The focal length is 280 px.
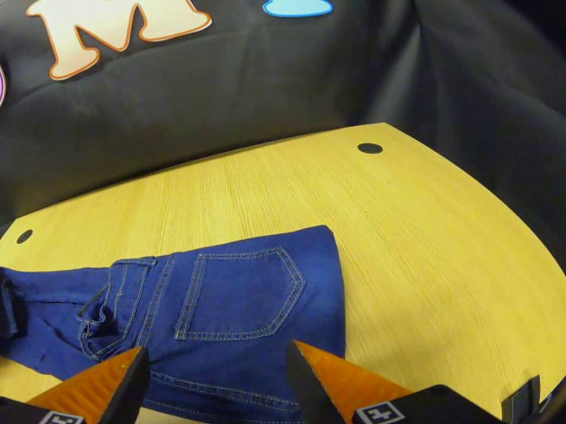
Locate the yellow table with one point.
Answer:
(437,262)

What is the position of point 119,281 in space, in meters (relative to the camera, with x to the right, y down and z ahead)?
(-0.197, 0.097, 0.286)

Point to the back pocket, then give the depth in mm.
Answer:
(243,296), 256 mm

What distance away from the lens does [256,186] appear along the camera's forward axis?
0.515 metres

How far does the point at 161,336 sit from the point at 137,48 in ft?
1.992

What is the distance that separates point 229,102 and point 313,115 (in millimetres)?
210

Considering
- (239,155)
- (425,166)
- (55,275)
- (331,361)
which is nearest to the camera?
(331,361)

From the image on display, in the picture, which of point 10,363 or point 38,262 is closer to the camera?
point 10,363

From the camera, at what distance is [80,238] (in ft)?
1.465

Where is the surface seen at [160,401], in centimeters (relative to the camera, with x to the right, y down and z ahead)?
(-10.1, 20.0, 18.2)

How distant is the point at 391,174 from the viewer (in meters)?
0.492

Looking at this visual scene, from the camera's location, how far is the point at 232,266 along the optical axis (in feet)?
0.954

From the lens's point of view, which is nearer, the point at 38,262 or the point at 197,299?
the point at 197,299

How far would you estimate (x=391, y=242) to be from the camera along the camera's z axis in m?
0.358

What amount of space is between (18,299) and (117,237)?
23.4 centimetres

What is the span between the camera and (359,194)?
0.454 m

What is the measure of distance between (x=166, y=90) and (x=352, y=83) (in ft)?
1.491

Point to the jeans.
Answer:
[213, 322]

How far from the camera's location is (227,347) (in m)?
0.213

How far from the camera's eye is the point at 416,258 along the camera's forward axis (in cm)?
32.9
